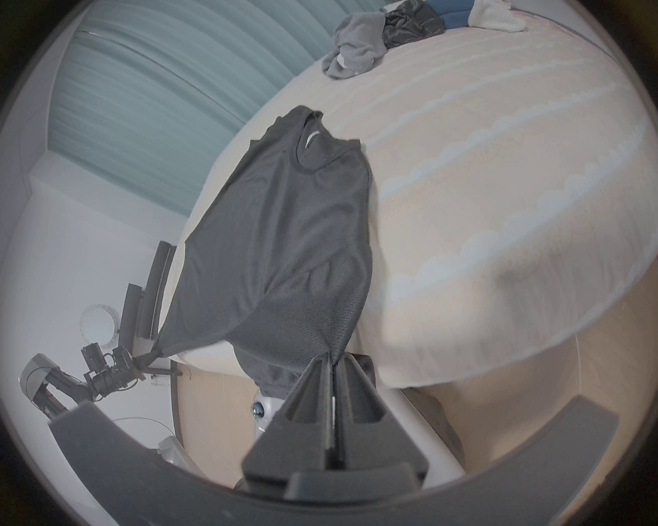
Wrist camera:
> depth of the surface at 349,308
105 mm
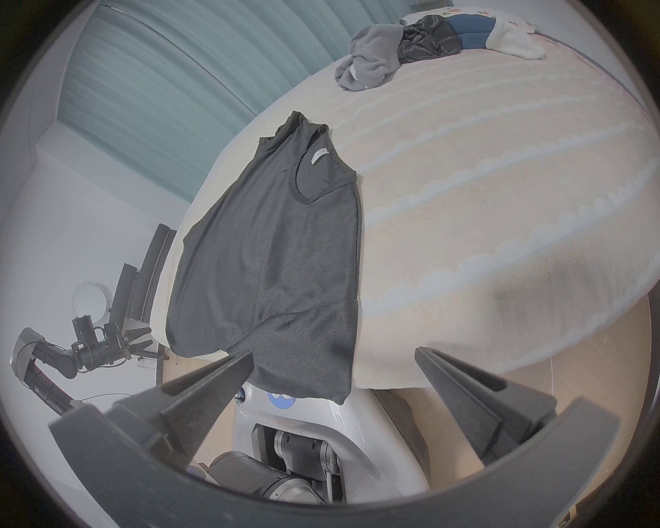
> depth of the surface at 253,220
277 mm
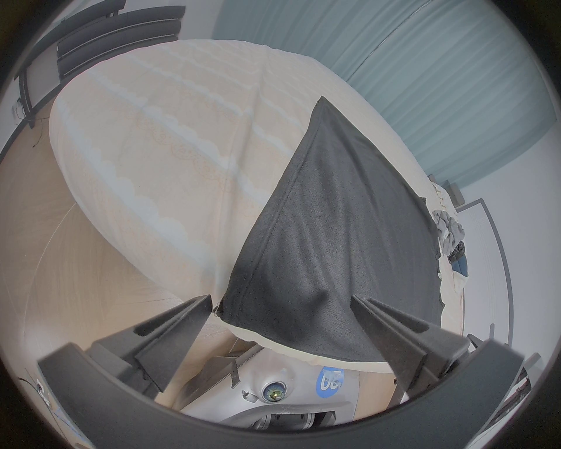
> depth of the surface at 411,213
317 mm
